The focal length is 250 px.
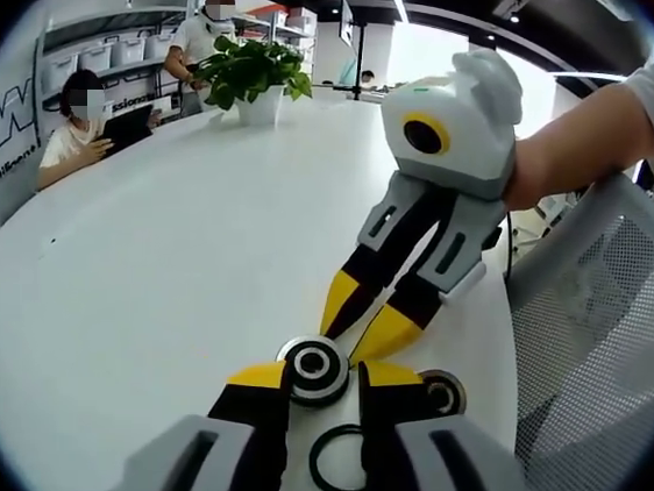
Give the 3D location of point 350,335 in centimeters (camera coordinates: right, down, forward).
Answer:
(1.6, 6.2, 16.2)

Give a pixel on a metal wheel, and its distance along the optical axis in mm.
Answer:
[314, 368], 124 mm

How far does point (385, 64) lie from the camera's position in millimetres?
3763

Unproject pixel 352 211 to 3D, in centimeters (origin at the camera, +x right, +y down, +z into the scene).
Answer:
(3.0, -4.1, 29.3)

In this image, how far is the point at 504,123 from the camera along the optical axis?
0.095m

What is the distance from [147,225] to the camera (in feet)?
0.820

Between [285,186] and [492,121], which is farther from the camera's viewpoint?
[285,186]

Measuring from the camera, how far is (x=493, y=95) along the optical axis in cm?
8.5

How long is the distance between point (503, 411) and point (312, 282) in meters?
0.183

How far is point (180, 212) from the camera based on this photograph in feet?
0.900

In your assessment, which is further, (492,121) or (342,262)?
(342,262)

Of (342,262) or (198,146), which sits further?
(198,146)

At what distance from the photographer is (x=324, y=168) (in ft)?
1.312

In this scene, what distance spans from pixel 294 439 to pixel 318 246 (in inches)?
6.69

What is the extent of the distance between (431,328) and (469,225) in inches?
3.45

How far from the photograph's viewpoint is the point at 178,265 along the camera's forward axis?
0.202 meters

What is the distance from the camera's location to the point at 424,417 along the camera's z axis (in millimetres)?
59

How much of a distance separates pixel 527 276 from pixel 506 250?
71mm
